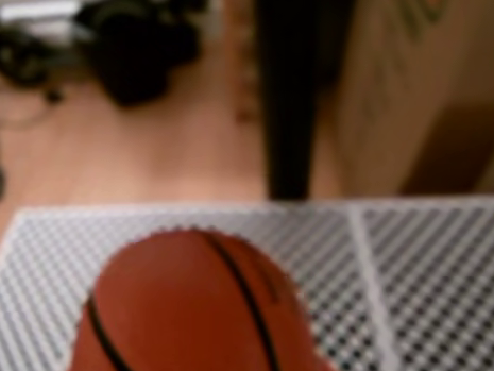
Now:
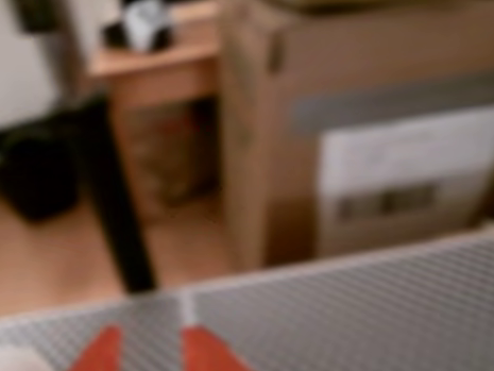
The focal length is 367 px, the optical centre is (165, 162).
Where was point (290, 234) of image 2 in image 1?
[453, 146]
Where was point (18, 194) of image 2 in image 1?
[110, 74]
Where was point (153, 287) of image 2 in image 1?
[305, 197]
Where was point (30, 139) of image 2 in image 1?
[122, 15]
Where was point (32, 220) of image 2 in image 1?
[123, 104]
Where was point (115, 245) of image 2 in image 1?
[278, 143]
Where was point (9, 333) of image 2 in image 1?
[144, 221]
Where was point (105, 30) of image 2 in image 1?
out of view
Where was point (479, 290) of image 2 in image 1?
out of view
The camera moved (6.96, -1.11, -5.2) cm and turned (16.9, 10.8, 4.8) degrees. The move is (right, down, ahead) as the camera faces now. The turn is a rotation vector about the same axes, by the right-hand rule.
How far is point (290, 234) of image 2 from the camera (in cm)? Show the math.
Same point in image 1: (453, 146)
Lens distortion: small
With the camera's turn undone = (453, 146) rotated by (-16.9, -10.8, -4.8) degrees = (361, 232)
Parallax in x = 361 - 290 = 71 px
Pixels from centre = 361 - 165 = 196 px
Depth = (focal length × move right - pixels from centre × move ahead) / parallax = (367 × 6.96 - 196 × (-5.2)) / 71 = (2554.32 - (-1019.2)) / 71 = 3573.52 / 71 = 50.3 cm
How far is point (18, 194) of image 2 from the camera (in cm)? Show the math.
Same point in image 1: (110, 74)
Lens distortion: small
With the camera's turn undone = (110, 74) rotated by (-16.9, -10.8, -4.8) degrees = (35, 191)
Parallax in x = 35 - 18 = 17 px
Pixels from centre = 35 - 165 = -130 px
Depth = (focal length × move right - pixels from centre × move ahead) / parallax = (367 × 6.96 - (-130) × (-5.2)) / 17 = (2554.32 - 676) / 17 = 1878.32 / 17 = 110.5 cm
